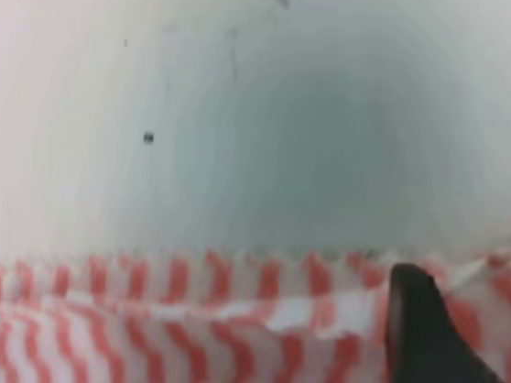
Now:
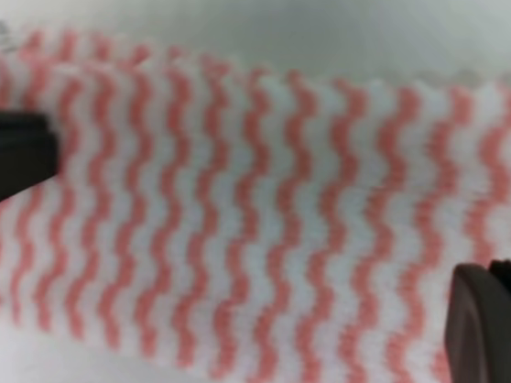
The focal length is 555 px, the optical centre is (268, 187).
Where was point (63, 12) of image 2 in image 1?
[9, 249]
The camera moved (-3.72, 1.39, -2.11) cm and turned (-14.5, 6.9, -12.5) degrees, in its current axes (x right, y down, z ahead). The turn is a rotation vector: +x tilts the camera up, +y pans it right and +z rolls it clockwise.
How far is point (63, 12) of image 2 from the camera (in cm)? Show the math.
Match in image 1: (9, 249)
Lens distortion: small
Without the rotation = (9, 249) rotated by (14.5, -6.9, 12.5) degrees = (-75, 37)
Shift in x = -75 - 63 = -138 px
Pixels from centre = -75 - 268 = -343 px
Depth = (focal length · move right - pixels from centre · move ahead) / shift = (555 · (-3.72) - (-343) · (-2.11)) / (-138) = (-2064.6 - 723.73) / (-138) = -2788.33 / (-138) = 20.2 cm
